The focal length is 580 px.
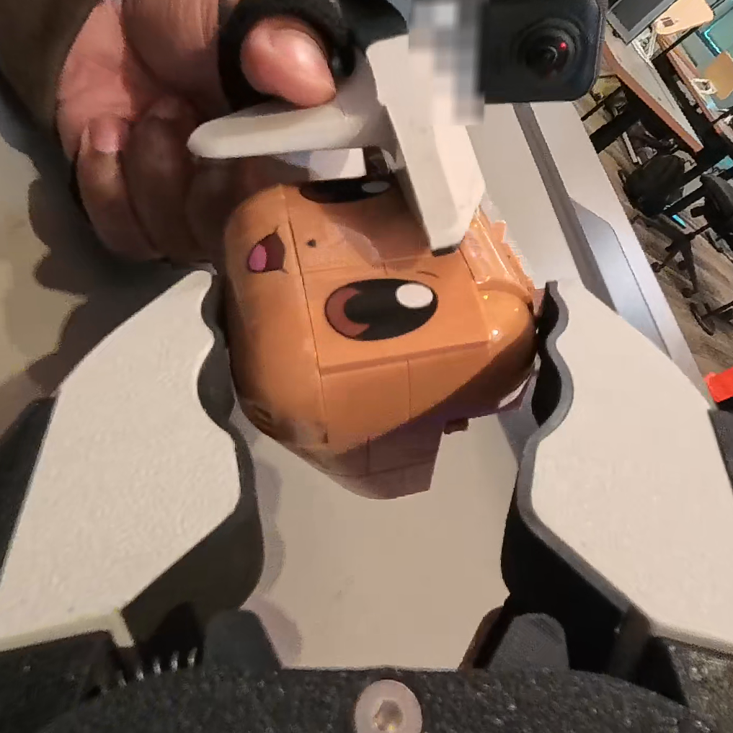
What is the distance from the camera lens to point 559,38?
0.658 ft

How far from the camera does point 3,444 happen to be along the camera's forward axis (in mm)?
84

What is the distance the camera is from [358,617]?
0.221 meters

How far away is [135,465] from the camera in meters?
0.081

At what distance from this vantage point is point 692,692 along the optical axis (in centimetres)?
5.8

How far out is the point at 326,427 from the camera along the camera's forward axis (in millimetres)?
111

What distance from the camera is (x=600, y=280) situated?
538mm

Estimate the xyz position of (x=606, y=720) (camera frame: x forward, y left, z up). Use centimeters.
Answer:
(5.2, -2.1, -3.0)

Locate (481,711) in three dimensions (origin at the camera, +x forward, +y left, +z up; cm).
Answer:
(5.3, -1.0, -2.9)

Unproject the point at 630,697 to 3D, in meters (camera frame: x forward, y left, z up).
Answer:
(0.054, -0.024, -0.029)

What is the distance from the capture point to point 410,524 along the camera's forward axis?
0.256 m

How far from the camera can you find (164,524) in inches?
2.89
